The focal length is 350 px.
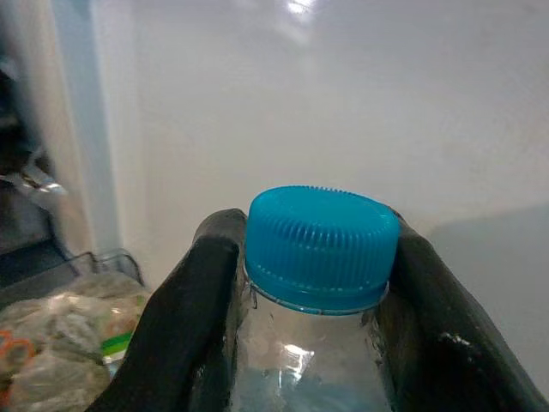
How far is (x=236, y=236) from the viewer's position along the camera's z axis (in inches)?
3.01

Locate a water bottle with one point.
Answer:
[315, 344]

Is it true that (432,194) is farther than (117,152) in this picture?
No

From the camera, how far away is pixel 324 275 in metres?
0.062

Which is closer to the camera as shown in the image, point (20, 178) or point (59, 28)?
point (59, 28)

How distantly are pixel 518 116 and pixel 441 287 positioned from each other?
5.6 centimetres

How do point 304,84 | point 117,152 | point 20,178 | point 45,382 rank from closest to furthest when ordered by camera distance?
1. point 304,84
2. point 45,382
3. point 117,152
4. point 20,178

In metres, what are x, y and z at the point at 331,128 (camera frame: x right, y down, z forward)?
(0.022, -0.027, 0.128)

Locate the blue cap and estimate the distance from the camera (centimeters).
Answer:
(322,244), 6.1 centimeters

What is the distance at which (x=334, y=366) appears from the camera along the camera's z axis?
0.072 metres

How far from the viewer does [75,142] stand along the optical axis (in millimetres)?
269

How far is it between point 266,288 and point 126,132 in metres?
0.203

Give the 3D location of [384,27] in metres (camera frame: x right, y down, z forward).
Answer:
(0.034, -0.053, 0.107)

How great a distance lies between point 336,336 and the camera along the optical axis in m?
0.069

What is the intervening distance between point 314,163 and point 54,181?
12.58 inches

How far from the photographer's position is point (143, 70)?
20.1 centimetres

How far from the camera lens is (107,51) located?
21.9 centimetres

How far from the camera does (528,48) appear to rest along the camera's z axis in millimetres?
84

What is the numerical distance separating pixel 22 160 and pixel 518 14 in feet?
1.426
